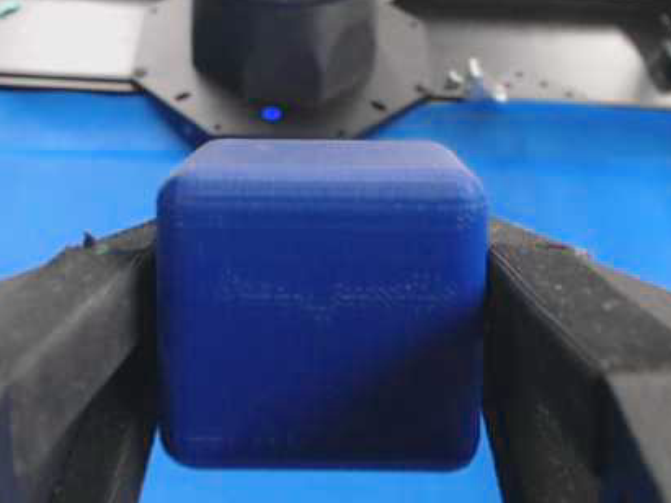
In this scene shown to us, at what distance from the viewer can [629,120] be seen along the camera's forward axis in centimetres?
68.4

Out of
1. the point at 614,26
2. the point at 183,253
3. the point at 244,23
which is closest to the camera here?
the point at 183,253

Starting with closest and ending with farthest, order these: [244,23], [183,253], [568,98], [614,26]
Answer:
[183,253], [244,23], [568,98], [614,26]

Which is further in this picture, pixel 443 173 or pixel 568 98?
pixel 568 98

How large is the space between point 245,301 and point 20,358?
3.9 centimetres

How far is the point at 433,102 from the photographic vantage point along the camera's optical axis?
0.687m

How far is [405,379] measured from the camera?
137 millimetres

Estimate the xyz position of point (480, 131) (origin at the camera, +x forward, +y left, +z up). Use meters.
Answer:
(0.678, -0.095, 0.078)

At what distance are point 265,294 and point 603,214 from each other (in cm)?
53.9

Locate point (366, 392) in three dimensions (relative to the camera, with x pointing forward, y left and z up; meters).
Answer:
(0.137, -0.004, -0.018)

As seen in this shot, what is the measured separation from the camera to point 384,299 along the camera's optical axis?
134 millimetres

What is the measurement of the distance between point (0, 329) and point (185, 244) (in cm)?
3.1

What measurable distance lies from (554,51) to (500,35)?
0.042 m

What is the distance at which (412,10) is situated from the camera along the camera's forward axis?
2.612ft

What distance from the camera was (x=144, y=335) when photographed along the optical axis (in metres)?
0.144

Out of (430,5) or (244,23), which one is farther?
(430,5)

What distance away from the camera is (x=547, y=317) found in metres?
0.112

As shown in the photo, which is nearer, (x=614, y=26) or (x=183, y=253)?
(x=183, y=253)

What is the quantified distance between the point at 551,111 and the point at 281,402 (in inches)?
22.67

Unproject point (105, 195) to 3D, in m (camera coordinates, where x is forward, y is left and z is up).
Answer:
(0.619, 0.138, 0.034)

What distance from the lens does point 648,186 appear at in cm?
66.4

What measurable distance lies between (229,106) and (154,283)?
51.5cm

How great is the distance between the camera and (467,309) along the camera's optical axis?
135mm
